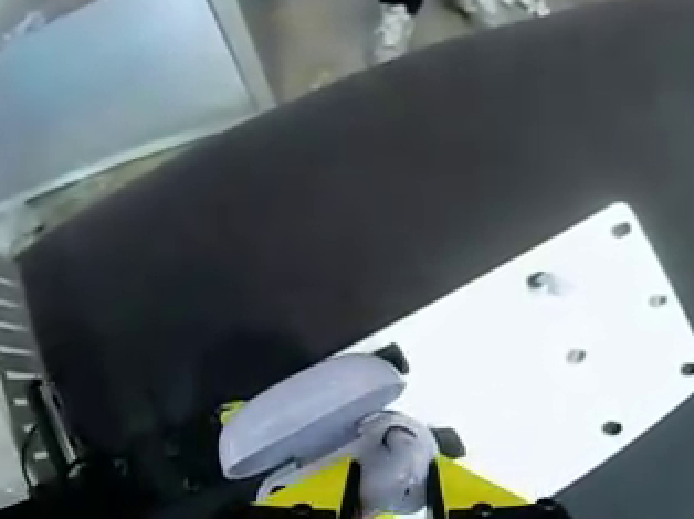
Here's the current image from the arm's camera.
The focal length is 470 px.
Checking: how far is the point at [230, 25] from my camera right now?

The point at [230, 25] lies at roughly 788 millimeters from the camera.

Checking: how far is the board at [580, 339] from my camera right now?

The board at [580, 339] lies at roughly 282 millimeters from the camera.

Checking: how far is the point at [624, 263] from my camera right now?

The point at [624, 263] lies at roughly 290 millimeters from the camera.

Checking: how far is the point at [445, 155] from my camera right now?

The point at [445, 155] lies at roughly 325 millimeters from the camera.

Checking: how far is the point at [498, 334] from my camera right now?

The point at [498, 334] lies at roughly 289 millimeters from the camera.

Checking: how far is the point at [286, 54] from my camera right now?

The point at [286, 54] lies at roughly 1192 millimeters from the camera.

